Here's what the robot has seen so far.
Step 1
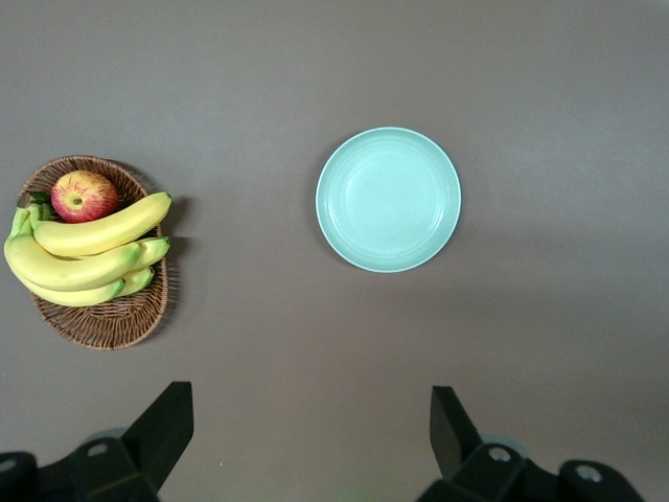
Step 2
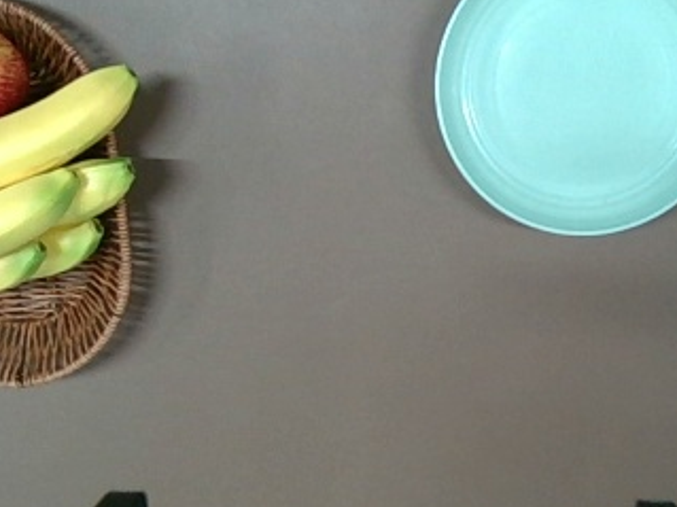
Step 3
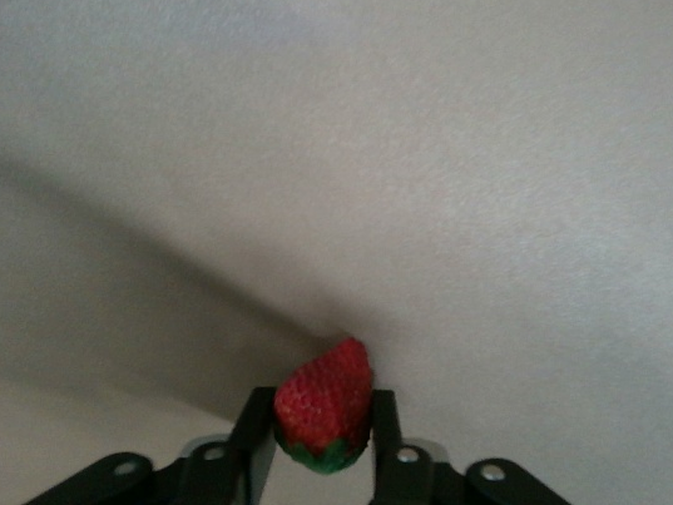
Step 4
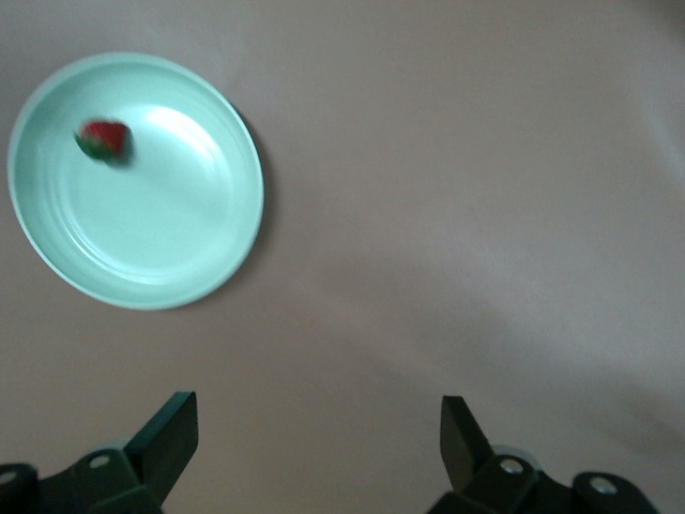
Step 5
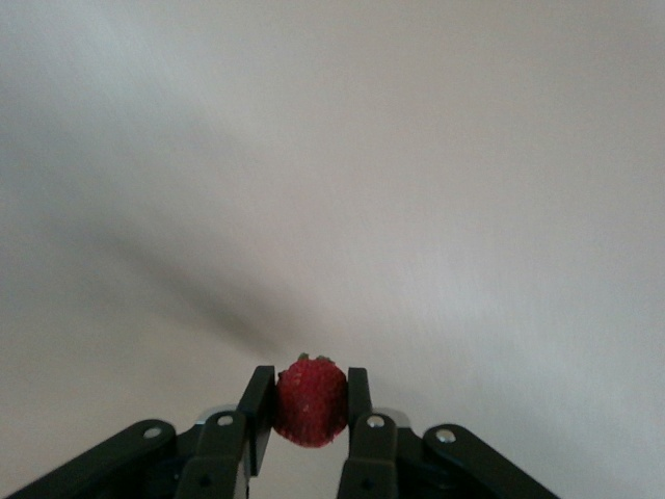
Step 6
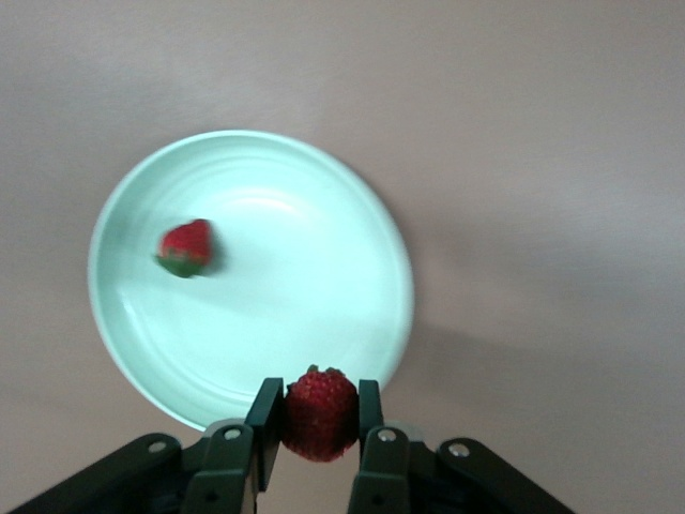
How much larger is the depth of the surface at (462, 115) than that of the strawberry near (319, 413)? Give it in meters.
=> 0.105
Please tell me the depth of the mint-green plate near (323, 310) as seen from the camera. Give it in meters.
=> 0.271
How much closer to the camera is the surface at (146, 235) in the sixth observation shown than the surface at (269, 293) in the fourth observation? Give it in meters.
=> 0.110
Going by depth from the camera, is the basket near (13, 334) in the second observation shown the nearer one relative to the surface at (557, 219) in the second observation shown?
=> no
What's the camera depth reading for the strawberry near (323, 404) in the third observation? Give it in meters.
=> 0.135
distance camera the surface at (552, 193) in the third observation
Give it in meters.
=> 0.144
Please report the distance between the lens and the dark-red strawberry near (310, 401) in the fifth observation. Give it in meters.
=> 0.136
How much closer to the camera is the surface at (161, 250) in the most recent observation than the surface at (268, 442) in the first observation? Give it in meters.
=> 0.412
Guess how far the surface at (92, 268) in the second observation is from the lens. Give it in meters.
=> 0.624
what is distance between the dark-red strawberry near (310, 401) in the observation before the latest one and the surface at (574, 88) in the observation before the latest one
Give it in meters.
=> 0.214
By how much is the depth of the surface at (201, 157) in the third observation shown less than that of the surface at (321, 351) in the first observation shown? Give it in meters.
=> 0.485
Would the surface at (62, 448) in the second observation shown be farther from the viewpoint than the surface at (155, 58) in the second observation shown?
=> yes
